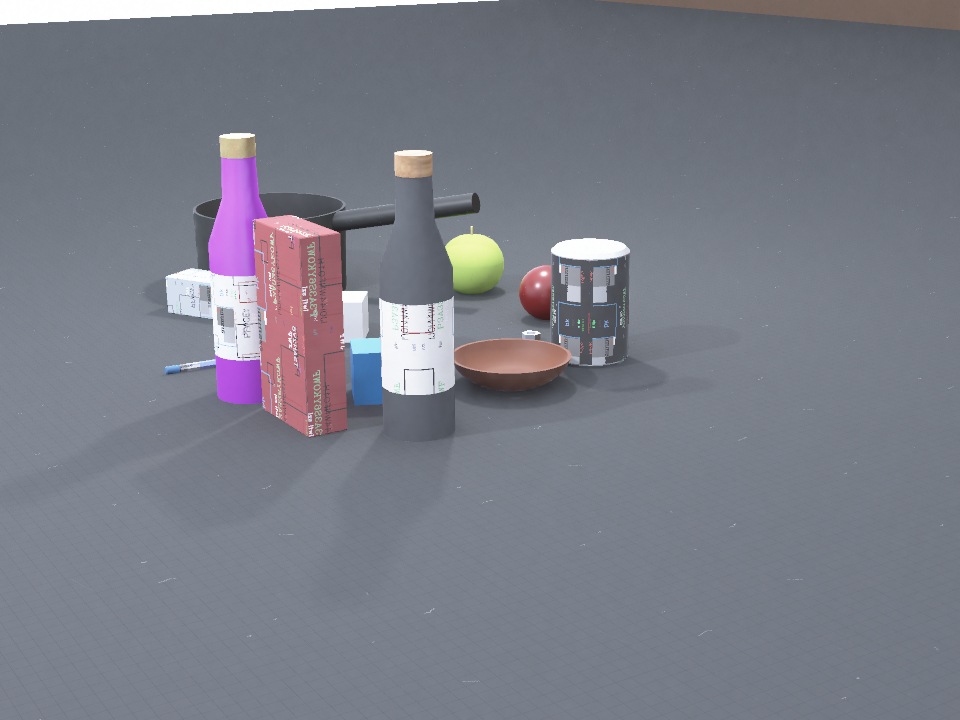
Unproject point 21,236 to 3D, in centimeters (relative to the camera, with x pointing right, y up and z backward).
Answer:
(-60.9, 16.4, -200.4)

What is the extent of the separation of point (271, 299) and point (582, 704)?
1.785ft

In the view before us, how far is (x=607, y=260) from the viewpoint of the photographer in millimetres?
1384

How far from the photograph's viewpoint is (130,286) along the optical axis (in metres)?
1.736

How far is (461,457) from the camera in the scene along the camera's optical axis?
119.3cm

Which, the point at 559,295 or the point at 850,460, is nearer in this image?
the point at 850,460

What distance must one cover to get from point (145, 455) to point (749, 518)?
0.478 m

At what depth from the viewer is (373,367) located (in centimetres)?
131.1

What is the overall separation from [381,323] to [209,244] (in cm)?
18.8

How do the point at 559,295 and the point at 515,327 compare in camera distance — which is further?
the point at 515,327

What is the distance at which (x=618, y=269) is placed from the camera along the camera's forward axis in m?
1.393

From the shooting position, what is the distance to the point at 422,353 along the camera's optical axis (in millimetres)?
1207

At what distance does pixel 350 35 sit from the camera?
16.320 feet

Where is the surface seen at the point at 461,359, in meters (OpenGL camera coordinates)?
(-0.017, 0.000, -1.386)

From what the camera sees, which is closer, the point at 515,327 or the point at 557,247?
the point at 557,247

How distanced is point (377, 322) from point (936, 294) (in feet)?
2.031

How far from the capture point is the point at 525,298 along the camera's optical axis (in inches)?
61.43
